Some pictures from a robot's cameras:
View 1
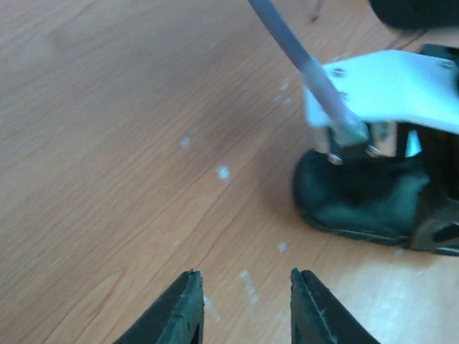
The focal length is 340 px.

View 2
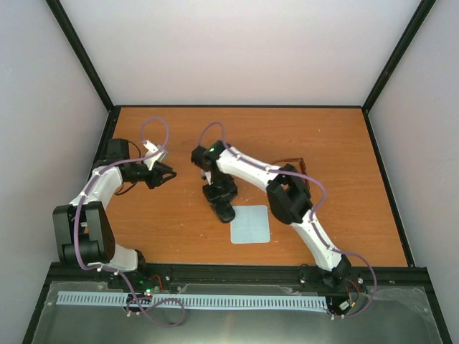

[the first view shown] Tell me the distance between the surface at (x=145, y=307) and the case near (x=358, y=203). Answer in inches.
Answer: 6.2
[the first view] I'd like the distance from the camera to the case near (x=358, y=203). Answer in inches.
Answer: 9.4
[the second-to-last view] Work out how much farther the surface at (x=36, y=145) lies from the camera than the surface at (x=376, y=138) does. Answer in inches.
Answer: 3.0
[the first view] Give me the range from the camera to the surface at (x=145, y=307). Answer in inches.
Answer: 8.2
